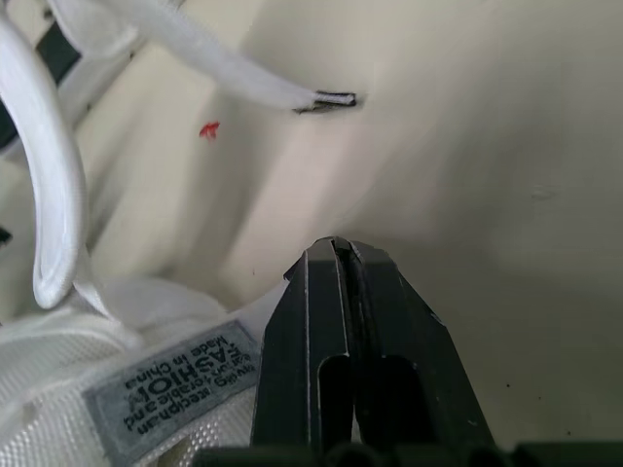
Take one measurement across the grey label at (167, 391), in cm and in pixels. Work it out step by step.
Physical size ≈ 3.6 cm
Opposite edges: (97, 433), (255, 341)
Size in the image = sqrt((255 - 97)^2 + (433 - 341)^2) = 183 px
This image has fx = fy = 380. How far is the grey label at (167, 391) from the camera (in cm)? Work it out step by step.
Depth = focal length * physical size / size in the image = 380 * 3.6 / 183 = 7.5 cm
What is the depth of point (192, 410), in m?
0.073
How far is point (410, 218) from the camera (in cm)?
10.3
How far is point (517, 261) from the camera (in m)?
0.086
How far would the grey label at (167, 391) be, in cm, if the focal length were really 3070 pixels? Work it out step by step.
Depth = focal length * physical size / size in the image = 3070 * 3.6 / 183 = 60.4 cm
